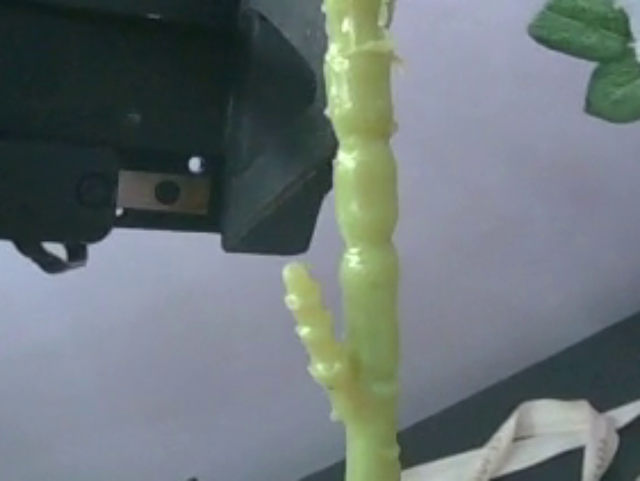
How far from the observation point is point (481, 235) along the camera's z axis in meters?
0.722

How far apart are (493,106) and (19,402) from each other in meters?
0.434

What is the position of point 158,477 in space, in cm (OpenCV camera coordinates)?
(-13.4, 19.7, 74.0)

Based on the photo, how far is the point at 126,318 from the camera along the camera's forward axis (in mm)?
689

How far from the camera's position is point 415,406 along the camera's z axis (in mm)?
763

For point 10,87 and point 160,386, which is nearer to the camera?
point 10,87

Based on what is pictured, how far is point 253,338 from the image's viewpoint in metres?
0.714

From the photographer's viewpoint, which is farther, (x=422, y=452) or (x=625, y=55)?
(x=422, y=452)

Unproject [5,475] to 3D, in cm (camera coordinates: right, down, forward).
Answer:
(-25.1, 18.8, 71.6)

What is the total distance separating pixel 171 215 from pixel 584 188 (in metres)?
0.581

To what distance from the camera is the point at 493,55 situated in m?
0.675

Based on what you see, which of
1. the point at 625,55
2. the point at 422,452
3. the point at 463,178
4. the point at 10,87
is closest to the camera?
the point at 10,87

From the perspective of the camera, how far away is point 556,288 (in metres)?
0.751

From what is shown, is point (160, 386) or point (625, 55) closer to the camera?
point (625, 55)

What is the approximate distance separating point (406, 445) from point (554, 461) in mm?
125

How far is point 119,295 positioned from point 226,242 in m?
0.512

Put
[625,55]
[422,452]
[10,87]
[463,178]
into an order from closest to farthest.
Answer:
[10,87]
[625,55]
[422,452]
[463,178]

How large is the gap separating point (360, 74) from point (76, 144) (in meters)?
0.123

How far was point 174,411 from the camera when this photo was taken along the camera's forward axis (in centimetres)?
72.3

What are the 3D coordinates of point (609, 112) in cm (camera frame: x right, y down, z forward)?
(12.7, -5.6, 38.9)

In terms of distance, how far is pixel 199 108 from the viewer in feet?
0.645

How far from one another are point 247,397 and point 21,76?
572 mm

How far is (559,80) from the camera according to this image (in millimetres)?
691
